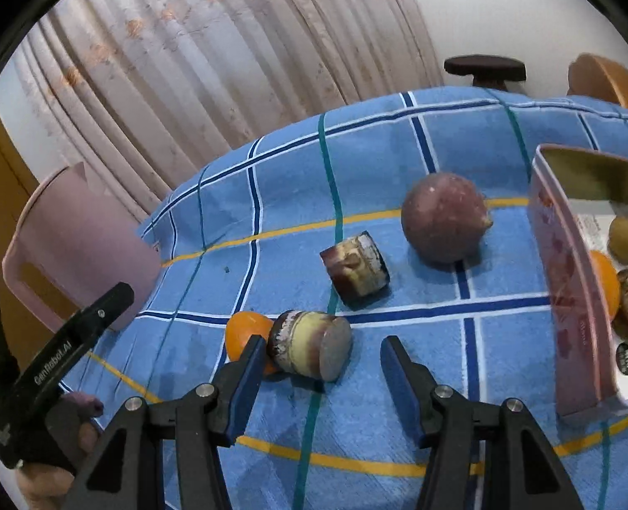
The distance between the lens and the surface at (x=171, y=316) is 21.7 cm.
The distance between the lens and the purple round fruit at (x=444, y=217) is 11.1 cm.
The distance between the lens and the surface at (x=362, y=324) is 13.5 cm.
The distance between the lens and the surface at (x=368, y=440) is 9.1 cm.
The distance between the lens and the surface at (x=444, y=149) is 15.6 cm.
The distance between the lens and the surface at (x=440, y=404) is 6.2 cm.
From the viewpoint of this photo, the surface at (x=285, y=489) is 8.5 cm away.
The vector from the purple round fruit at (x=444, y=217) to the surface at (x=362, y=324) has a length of 7.1 cm.
